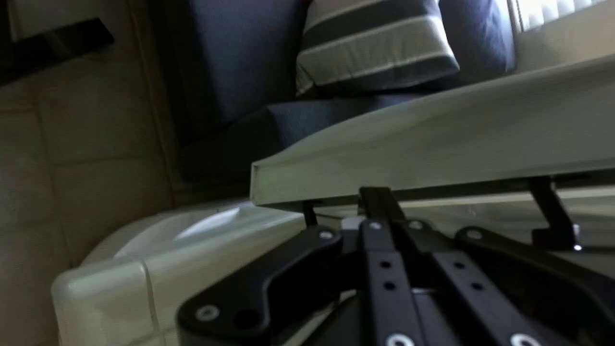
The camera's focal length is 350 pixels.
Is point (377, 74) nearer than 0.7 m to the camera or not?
nope
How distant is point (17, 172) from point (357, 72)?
0.935 m
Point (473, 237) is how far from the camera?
0.118 m
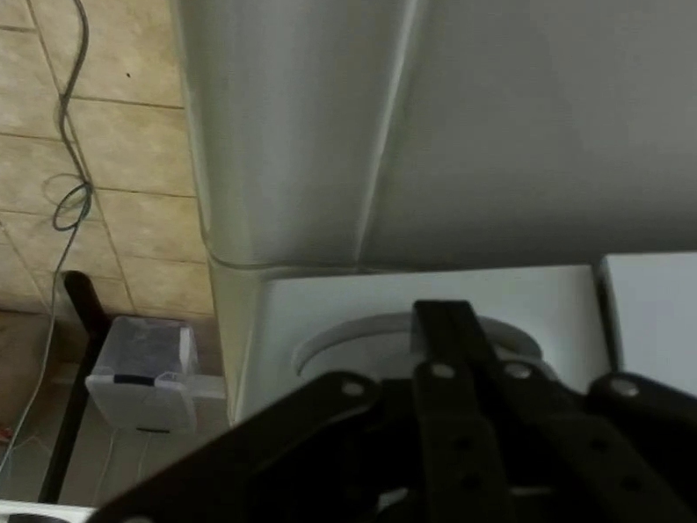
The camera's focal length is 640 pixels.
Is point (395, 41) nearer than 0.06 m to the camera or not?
nope
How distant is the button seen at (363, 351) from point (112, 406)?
2.190 m
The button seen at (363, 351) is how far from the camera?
0.178 m
